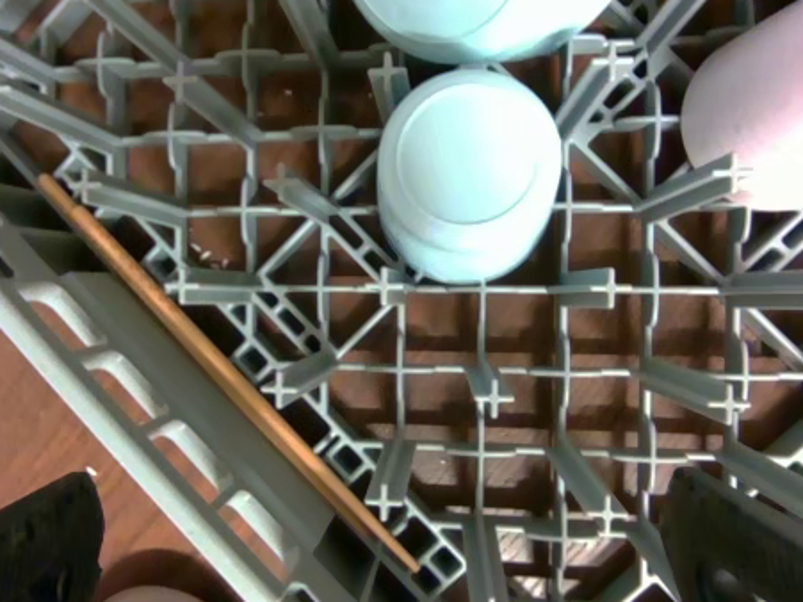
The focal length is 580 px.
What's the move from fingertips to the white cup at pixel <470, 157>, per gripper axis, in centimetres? 3.1 cm right, then 4.0 cm up, then 10.9 cm forward
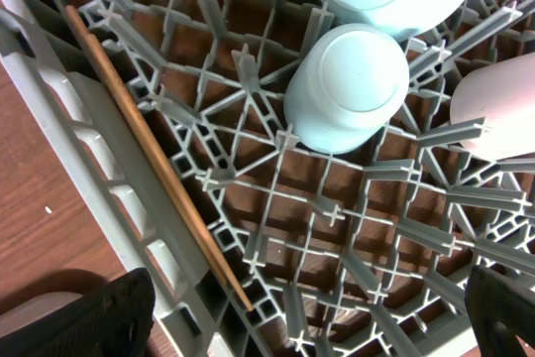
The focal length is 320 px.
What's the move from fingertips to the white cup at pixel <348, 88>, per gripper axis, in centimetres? 2.4 cm right, then 4.3 cm up, then 10.2 cm forward
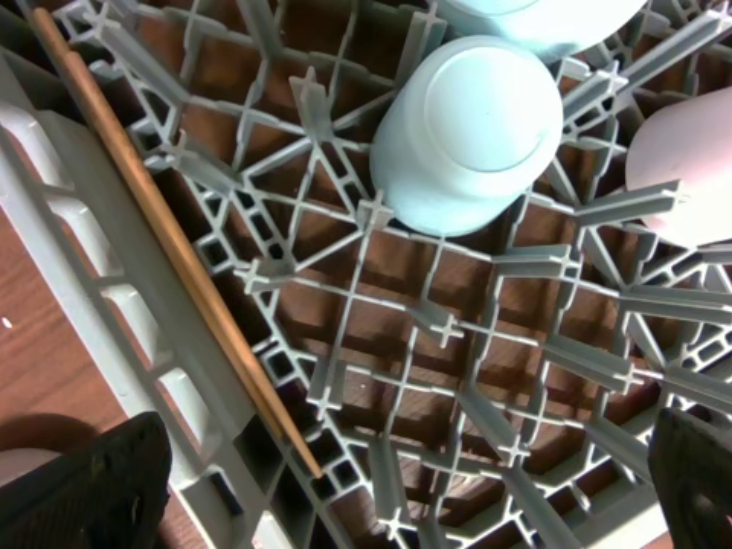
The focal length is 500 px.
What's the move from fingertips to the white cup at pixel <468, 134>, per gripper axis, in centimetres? 2.4 cm right, then 4.4 cm up, then 10.2 cm forward
